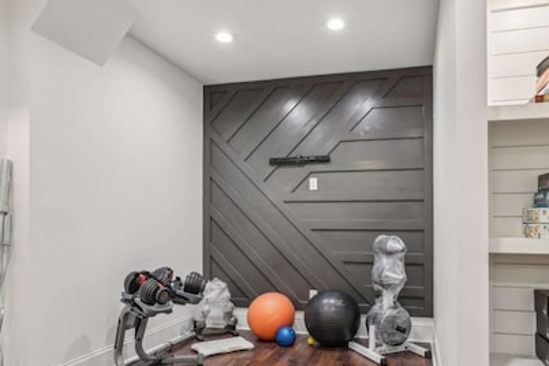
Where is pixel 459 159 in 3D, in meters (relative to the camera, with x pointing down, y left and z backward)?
(-0.10, -0.79, -1.66)

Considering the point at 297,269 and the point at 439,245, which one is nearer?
the point at 439,245

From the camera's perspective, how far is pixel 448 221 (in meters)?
2.11

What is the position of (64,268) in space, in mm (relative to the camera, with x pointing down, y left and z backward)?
(607, 1443, -2898)

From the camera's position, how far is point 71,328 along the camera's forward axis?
290 centimetres

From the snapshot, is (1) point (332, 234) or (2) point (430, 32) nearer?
(2) point (430, 32)

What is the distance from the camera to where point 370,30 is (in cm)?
348

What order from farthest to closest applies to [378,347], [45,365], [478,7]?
[378,347]
[45,365]
[478,7]

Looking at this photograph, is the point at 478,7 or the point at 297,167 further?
the point at 297,167

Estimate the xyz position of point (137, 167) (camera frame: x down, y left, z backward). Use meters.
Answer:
(-0.12, 1.19, -3.71)

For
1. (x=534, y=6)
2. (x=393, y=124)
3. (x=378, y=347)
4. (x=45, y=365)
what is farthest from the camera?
(x=393, y=124)

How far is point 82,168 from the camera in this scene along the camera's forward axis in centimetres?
312

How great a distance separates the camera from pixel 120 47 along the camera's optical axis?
11.8 ft

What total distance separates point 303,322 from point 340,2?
3.03 metres

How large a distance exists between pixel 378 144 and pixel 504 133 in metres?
2.26

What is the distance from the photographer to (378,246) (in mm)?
3687

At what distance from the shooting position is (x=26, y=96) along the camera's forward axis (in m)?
2.77

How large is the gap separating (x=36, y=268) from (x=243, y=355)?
179cm

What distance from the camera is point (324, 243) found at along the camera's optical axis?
4.28 m

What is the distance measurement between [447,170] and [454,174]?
0.46 metres

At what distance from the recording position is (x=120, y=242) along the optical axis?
3.44 meters

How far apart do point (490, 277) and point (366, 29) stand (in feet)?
7.70

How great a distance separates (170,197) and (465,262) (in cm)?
315
